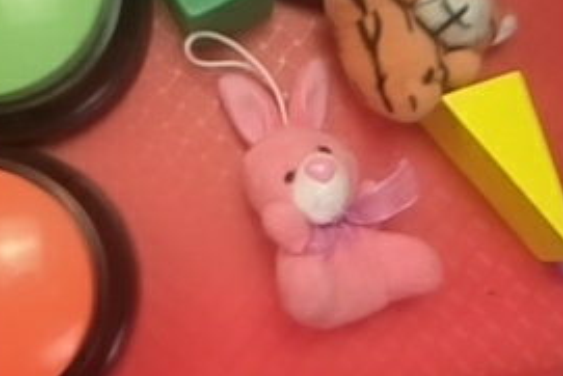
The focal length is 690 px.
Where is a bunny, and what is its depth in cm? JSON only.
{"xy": [329, 212], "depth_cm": 19.3}
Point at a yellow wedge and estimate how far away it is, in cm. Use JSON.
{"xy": [510, 156], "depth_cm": 20.2}
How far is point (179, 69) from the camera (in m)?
0.227
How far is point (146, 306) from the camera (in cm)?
22.2
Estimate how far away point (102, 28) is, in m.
0.201
